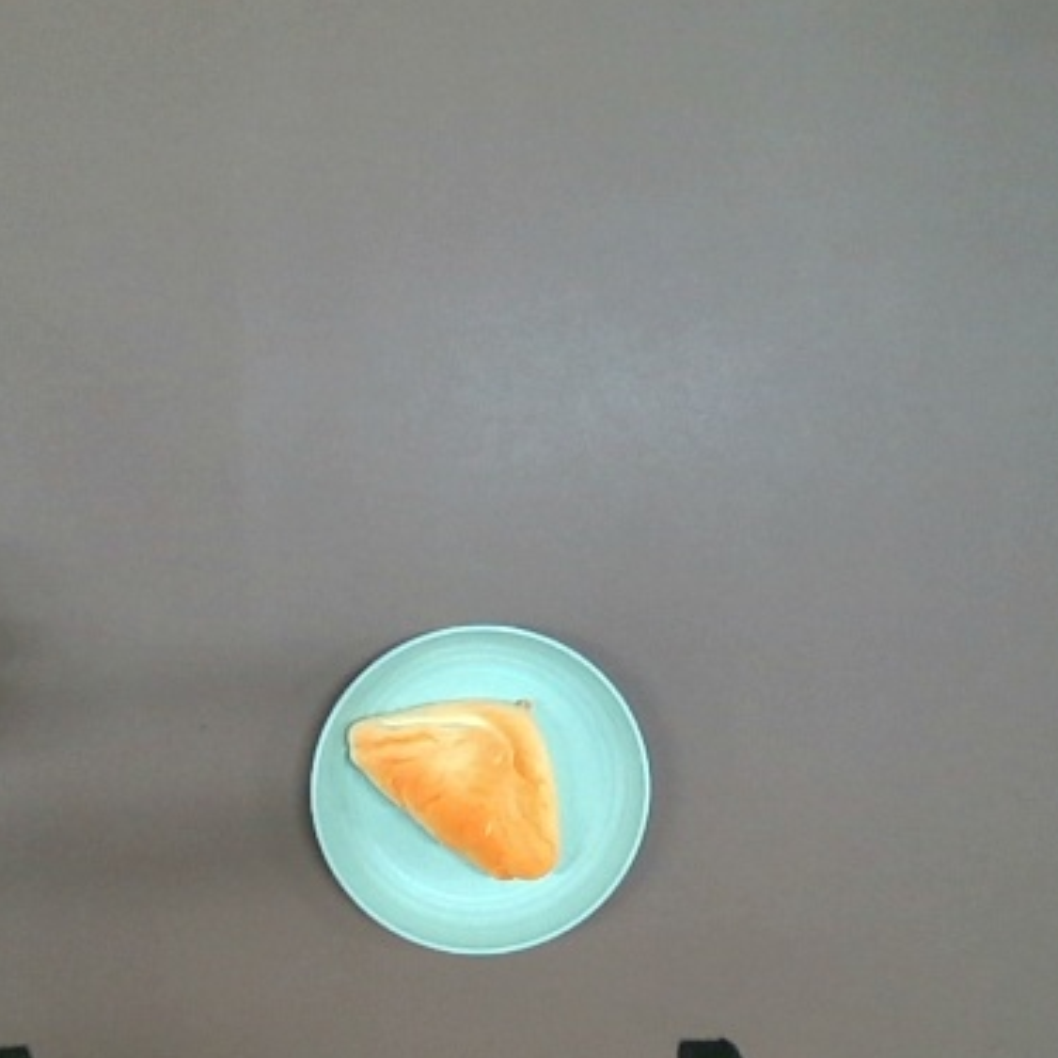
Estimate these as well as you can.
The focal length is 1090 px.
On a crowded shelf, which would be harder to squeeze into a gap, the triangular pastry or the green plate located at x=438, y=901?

The green plate.

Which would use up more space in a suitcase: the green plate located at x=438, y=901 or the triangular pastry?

The green plate.

